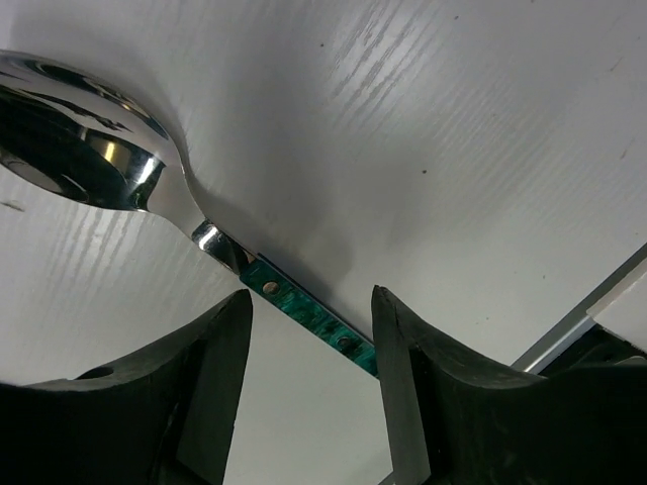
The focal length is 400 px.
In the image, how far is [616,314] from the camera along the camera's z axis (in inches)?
8.38

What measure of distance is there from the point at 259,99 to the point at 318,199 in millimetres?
43

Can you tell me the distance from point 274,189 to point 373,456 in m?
0.199

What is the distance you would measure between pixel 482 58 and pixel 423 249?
0.078 metres

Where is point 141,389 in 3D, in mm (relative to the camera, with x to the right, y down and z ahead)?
(-29, 22, 61)

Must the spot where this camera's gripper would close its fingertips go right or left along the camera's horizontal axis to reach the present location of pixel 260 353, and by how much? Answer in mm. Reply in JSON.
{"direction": "left", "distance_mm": 26}

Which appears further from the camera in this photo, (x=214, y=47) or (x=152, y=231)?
(x=152, y=231)

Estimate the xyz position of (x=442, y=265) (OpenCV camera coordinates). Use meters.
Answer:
(0.054, 0.009, 0.183)

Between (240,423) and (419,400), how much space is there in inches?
6.83

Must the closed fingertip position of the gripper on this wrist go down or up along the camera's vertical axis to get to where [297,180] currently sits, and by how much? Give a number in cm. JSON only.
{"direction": "up", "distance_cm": 4.4}

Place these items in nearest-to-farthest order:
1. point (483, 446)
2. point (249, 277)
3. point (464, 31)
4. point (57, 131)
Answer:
point (483, 446), point (57, 131), point (464, 31), point (249, 277)

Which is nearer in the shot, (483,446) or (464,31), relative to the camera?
(483,446)

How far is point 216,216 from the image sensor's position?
0.152 meters

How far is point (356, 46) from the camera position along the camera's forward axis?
13.0 centimetres

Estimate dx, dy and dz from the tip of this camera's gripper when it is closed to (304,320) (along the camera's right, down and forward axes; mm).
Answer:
(-4, 14, 28)

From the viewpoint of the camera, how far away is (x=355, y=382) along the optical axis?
0.217 m

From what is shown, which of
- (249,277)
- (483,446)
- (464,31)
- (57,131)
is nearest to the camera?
(483,446)

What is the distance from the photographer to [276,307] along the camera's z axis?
0.564 ft

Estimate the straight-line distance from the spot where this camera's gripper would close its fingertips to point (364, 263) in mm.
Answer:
36

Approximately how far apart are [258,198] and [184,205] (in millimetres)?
27

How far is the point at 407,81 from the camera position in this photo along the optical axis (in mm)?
138

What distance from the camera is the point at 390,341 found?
0.343 feet

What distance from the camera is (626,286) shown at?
20.1 cm

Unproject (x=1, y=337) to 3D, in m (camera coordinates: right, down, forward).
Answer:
(-0.134, 0.038, 0.163)

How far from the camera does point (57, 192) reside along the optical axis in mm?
124

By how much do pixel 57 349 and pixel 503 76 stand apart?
0.693ft

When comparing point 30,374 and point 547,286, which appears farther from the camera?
point 547,286
